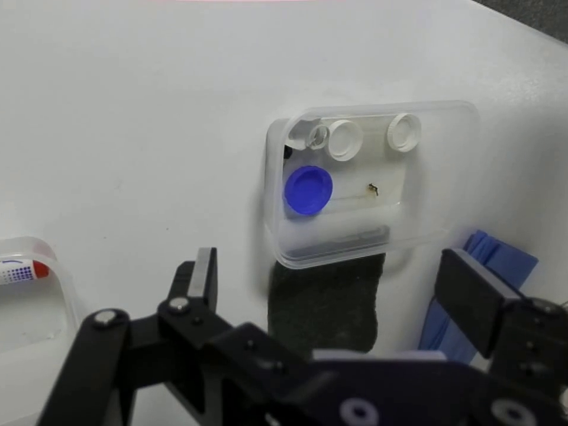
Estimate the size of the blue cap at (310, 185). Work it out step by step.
Physical size ≈ 4.1 cm
Edge pixels: (292, 210), (324, 168)
Size in pixels = √((324 - 292)² + (210 - 168)²) = 53 px
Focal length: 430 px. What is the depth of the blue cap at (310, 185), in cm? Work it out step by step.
Distance = focal length · physical size / size in pixels = 430 · 4.1 / 53 = 33.3 cm
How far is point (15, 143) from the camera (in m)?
0.255
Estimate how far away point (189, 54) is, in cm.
27.4
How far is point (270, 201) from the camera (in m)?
0.335
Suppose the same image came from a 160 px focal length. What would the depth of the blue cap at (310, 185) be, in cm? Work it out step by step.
Distance = focal length · physical size / size in pixels = 160 · 4.1 / 53 = 12.4 cm
